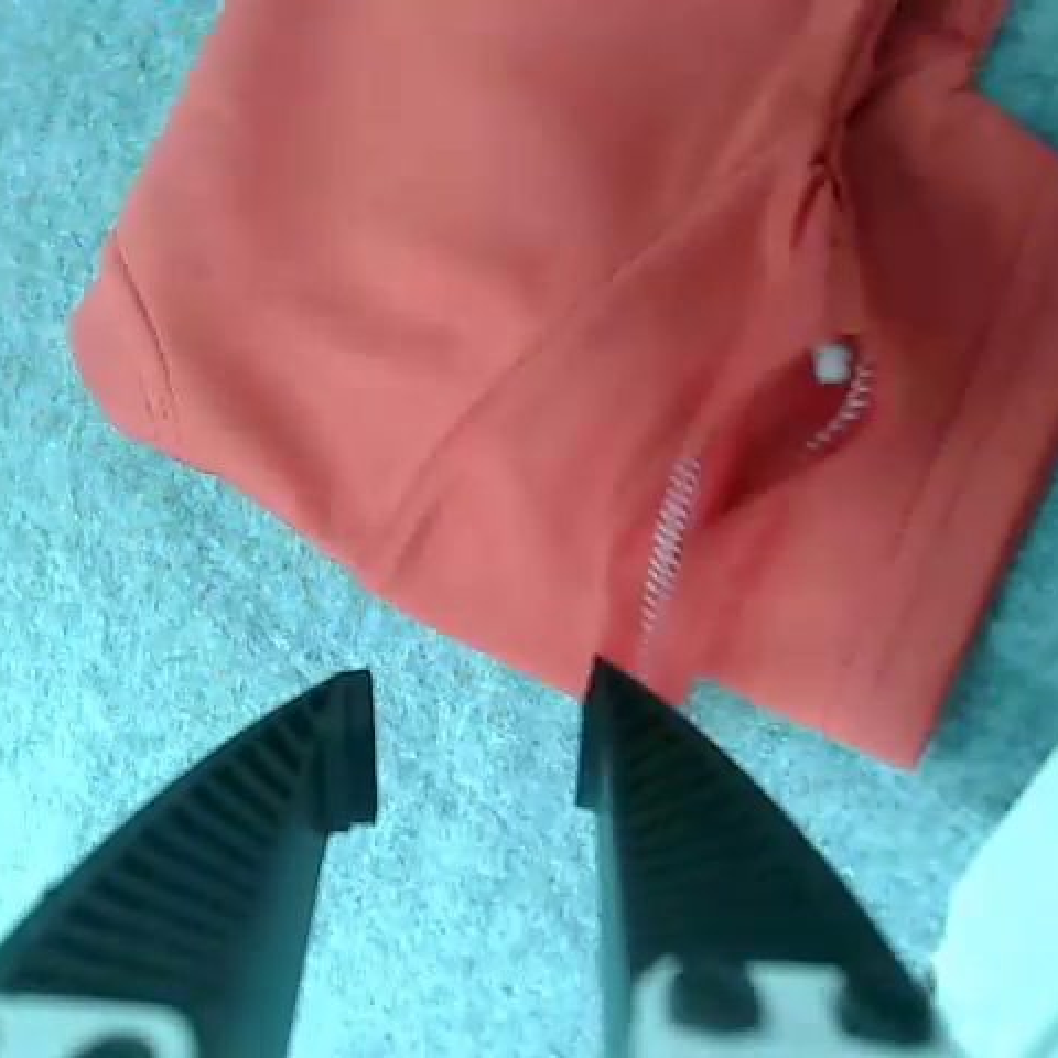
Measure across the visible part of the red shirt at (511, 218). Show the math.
Actual span ~ 20.5 cm
Edges: (195, 71), (1048, 470)
Apparent span = sqrt((1048 - 195)**2 + (470 - 71)**2) = 942 px
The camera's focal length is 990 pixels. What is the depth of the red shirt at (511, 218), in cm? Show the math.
Distance from the camera = focal length * actual span / apparent span = 990 * 20.5 / 942 = 21.5 cm
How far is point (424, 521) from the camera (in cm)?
21.9
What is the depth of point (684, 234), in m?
0.192
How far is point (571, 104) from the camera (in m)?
0.208
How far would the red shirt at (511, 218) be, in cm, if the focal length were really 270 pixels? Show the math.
Distance from the camera = focal length * actual span / apparent span = 270 * 20.5 / 942 = 5.9 cm
